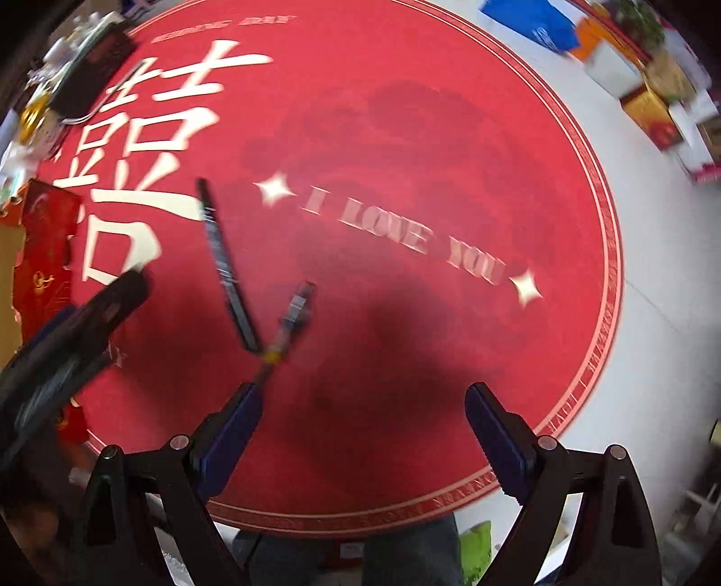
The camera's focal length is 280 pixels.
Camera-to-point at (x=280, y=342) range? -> about 17.6 cm
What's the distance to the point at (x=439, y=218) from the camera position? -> about 17.5 cm
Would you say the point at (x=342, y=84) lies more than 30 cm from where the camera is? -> no
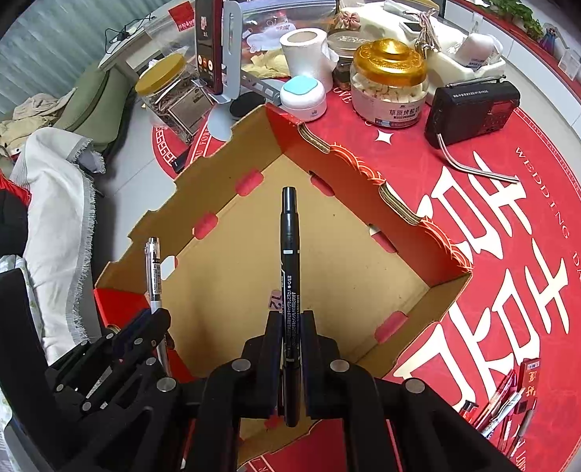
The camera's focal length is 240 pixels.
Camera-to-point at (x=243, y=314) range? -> about 25.3 cm
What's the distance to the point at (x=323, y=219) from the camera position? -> about 26.5 cm
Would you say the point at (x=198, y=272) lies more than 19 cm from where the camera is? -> yes
